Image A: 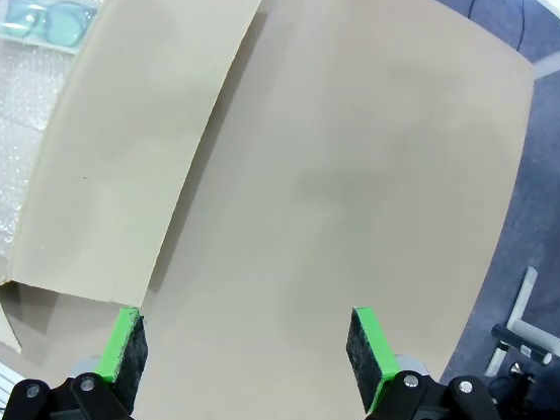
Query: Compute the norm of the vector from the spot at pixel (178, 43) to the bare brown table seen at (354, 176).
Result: 0.205 m
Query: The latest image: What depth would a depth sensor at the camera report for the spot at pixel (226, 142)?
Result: 0.342 m
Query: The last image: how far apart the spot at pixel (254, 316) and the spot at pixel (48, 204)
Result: 0.216 m
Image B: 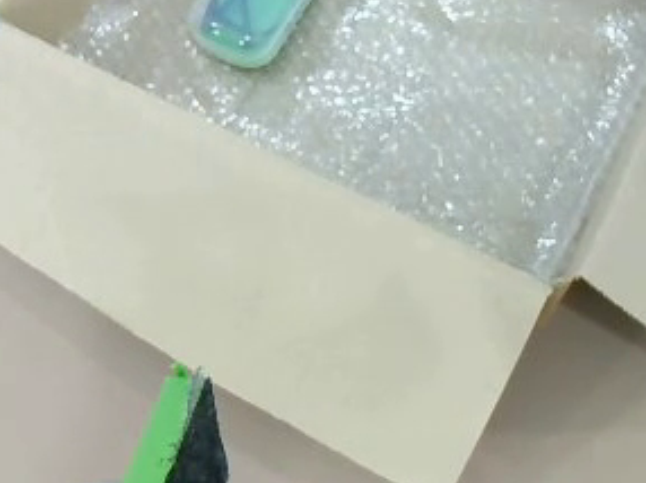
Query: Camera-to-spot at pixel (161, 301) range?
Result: 0.432 m
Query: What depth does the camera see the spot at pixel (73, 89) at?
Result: 0.425 m
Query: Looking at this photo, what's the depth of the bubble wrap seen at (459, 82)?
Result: 0.479 m
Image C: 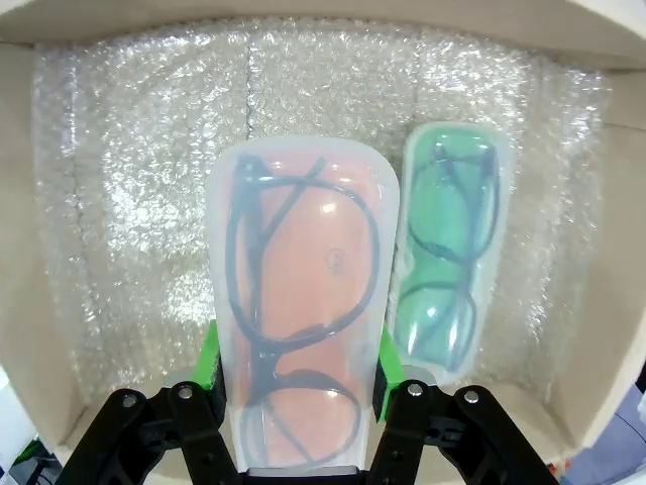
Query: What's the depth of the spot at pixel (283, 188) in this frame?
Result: 0.105 m
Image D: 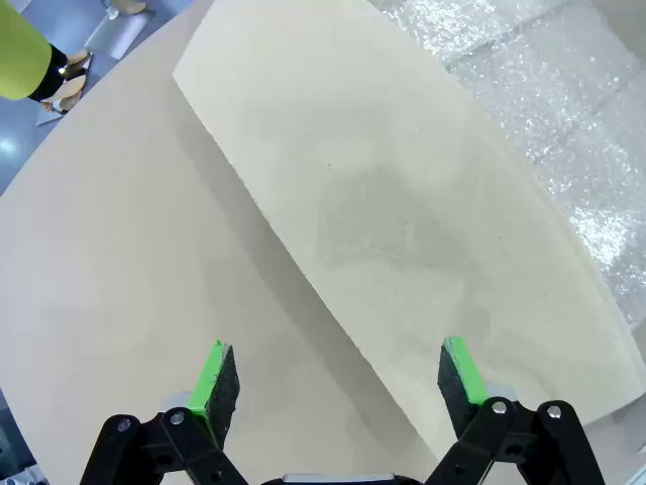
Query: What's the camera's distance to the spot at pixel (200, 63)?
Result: 0.222 m
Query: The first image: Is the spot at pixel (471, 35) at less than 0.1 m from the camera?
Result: no
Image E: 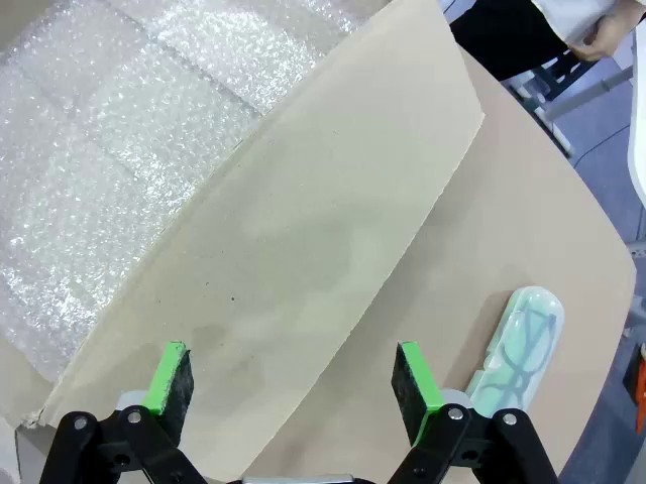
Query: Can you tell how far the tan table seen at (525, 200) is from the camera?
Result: 0.303 m
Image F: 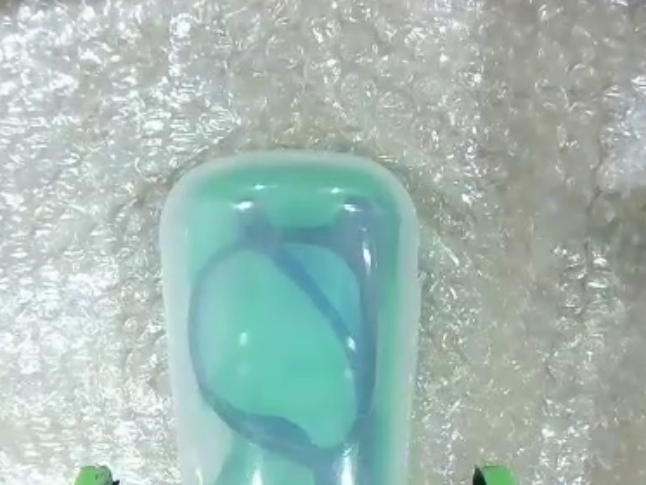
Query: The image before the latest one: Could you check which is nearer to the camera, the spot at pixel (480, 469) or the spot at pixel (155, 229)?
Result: the spot at pixel (480, 469)
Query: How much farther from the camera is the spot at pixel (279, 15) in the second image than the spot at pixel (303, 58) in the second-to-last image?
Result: 0.237 m
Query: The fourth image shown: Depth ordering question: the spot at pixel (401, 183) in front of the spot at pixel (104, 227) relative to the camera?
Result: yes
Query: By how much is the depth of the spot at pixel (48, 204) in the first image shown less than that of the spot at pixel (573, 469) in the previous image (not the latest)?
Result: 1.070 m
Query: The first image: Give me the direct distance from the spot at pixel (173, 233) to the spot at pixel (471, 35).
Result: 0.403 m
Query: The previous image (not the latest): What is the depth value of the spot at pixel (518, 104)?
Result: 0.317 m
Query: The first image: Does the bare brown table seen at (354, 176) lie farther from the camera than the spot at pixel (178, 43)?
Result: yes
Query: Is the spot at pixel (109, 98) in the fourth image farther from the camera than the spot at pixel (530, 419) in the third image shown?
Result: yes
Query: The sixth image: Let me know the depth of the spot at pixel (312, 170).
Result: 0.144 m
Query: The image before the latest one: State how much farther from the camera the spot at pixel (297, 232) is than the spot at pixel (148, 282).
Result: 0.038 m
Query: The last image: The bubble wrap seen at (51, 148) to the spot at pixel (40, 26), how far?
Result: 0.035 m
